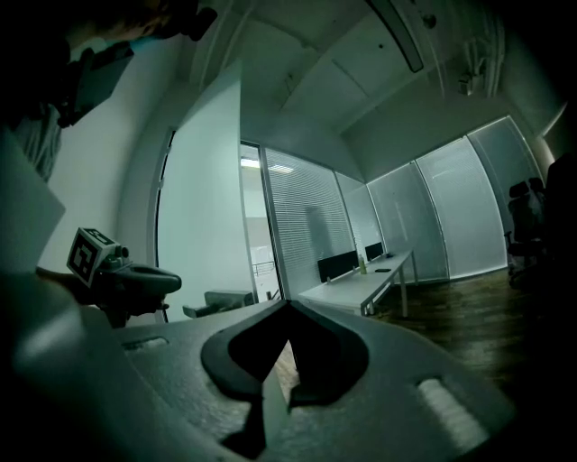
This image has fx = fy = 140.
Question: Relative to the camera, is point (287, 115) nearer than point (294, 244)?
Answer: No

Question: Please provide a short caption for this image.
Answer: Gripper's view of a dim office

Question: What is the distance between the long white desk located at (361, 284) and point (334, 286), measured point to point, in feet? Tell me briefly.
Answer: They're about 0.8 ft apart.

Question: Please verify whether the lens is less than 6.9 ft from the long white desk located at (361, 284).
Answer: Yes

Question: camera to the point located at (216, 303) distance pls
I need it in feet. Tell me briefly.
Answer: It's about 0.8 ft away.

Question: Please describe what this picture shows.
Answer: A wide-angle view past a gripper's dark jaws shows a dimly lit office with a white desk, monitors, glass partitions and a dark wooden floor.

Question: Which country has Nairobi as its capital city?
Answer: Kenya

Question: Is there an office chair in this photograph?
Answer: Yes, a dark office chair is visible on the right side of the room.

